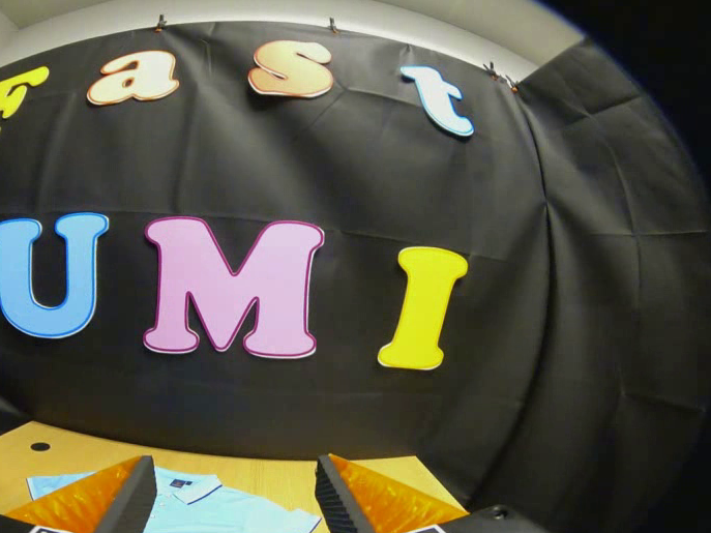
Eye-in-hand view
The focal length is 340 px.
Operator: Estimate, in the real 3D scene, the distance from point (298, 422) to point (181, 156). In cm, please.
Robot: 71.1 centimetres.
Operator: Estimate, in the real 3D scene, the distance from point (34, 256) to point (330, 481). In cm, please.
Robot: 78.9 centimetres.
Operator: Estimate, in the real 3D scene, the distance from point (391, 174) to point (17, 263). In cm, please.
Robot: 88.0 centimetres.
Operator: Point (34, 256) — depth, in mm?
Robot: 478 millimetres.
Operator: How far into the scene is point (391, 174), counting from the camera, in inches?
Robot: 28.7 inches.
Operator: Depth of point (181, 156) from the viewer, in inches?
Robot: 23.4 inches.
